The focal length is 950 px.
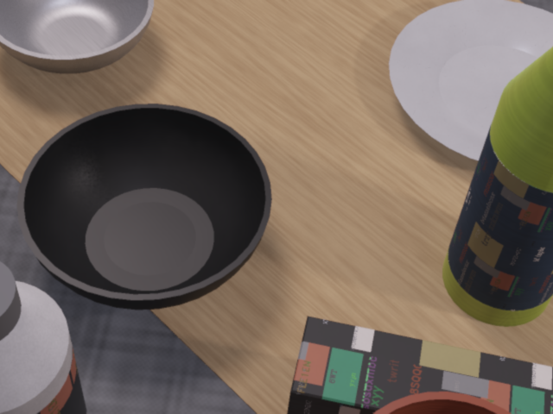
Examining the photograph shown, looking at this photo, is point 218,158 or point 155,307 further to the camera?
point 218,158

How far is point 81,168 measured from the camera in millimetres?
487

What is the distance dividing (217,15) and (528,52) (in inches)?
7.66

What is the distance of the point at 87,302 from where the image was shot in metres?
0.461

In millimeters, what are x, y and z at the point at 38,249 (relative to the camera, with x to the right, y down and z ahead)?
(-107, 19, 429)

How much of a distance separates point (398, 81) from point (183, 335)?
200 millimetres

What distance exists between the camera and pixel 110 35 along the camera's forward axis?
56.9 cm

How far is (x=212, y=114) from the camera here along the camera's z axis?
540mm

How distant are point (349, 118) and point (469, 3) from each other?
0.396ft

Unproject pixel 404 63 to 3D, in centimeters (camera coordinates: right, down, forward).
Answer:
(7.6, -8.5, 55.7)

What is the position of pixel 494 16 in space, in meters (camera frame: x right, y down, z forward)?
(0.137, -0.119, 0.590)

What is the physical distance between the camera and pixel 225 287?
0.469m

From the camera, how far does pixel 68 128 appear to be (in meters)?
0.475

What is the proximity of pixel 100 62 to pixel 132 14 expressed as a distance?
5.6 centimetres

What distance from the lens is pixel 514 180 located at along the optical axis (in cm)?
38.8

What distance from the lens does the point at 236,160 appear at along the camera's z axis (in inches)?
19.05

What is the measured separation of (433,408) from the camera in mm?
337

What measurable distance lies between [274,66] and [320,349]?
0.721 feet

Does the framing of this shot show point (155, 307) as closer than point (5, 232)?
Yes

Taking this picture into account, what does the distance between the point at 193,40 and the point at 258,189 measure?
0.488ft
